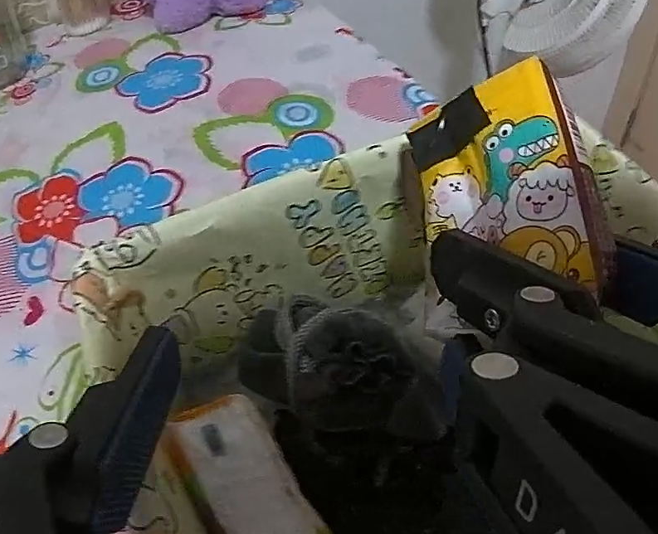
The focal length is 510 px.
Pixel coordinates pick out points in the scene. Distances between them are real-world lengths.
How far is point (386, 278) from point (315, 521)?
4.59 inches

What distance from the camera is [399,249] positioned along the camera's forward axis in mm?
206

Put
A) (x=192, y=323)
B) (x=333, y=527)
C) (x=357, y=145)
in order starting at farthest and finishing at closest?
(x=357, y=145) > (x=192, y=323) > (x=333, y=527)

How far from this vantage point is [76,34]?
0.462 metres

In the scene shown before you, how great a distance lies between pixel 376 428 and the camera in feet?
0.523

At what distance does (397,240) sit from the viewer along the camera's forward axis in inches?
7.94

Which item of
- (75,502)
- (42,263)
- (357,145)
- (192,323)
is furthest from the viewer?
(357,145)

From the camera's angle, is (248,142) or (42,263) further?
(248,142)

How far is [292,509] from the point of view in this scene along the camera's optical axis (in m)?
0.119

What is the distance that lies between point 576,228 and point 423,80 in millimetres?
816

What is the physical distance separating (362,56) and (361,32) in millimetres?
370

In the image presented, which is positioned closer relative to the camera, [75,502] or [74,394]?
[75,502]

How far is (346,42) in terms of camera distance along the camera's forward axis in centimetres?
42.0

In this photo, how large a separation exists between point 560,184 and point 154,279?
123 mm

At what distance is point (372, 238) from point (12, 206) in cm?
25.5

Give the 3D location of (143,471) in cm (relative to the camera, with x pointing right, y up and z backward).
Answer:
(-3.4, -3.9, -8.5)

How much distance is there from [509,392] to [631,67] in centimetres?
127.7

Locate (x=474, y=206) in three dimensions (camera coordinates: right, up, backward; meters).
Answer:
(0.039, 0.016, -0.134)

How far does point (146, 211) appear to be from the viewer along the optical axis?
0.959 feet

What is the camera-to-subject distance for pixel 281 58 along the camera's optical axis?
1.322 ft

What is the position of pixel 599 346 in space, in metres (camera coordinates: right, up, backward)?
(0.043, -0.014, -0.073)

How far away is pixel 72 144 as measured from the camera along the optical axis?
0.339 m

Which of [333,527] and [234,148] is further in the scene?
[234,148]
